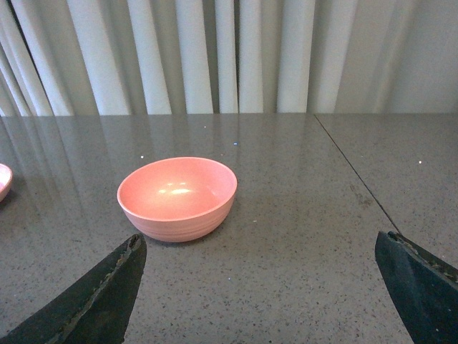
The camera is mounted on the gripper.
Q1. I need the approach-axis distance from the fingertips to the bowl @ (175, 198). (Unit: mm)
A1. I'd say 253 millimetres.

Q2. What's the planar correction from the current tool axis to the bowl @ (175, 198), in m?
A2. Go 0.084 metres left and 0.158 metres down.

